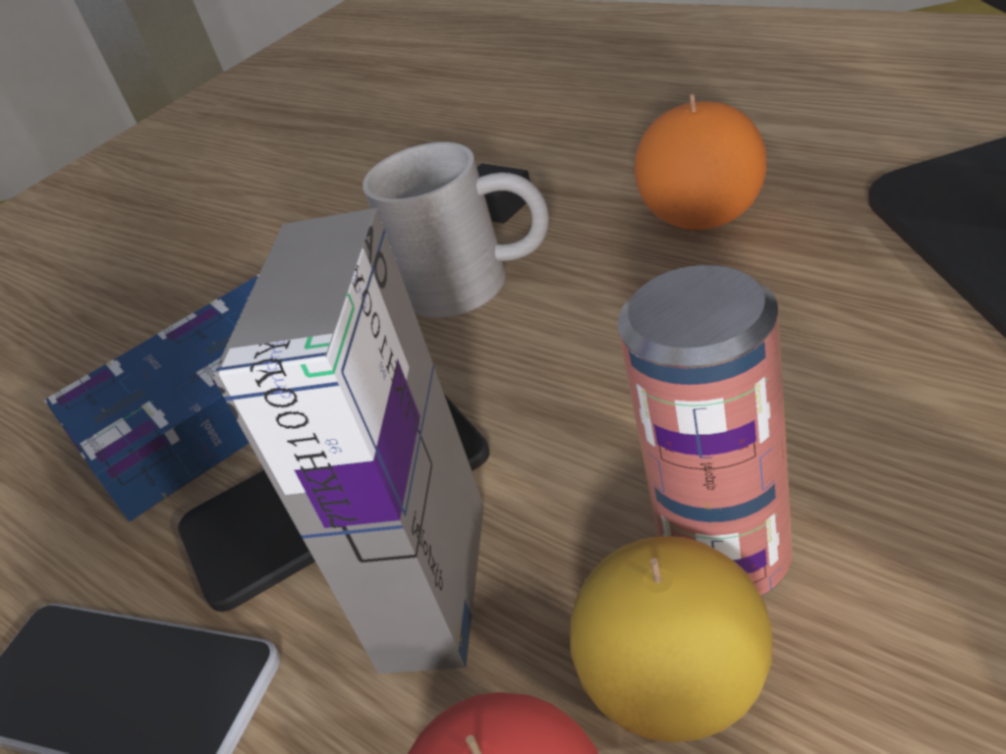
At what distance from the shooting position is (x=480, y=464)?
47.4cm

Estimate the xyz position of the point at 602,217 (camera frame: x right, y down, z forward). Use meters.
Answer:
(0.066, -0.105, 0.628)

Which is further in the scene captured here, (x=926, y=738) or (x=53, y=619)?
(x=53, y=619)

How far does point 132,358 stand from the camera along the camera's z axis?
0.558m

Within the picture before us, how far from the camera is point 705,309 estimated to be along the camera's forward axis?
31.4cm

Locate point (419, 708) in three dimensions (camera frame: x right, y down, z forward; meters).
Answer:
(-0.033, 0.132, 0.380)

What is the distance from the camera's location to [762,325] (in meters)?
0.304

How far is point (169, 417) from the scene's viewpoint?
0.504 m

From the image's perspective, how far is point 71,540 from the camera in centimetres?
50.5

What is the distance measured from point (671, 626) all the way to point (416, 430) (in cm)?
12.0

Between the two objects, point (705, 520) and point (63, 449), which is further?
point (63, 449)

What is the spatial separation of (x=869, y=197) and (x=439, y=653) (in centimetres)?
37.0

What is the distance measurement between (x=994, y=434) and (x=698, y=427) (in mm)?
181

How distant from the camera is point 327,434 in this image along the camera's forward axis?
0.306 m

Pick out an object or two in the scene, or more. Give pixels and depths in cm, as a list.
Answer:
- can (712, 413): 31.3 cm

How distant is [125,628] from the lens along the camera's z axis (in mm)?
437

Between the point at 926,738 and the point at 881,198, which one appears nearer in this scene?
the point at 926,738

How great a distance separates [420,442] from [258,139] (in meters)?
0.583
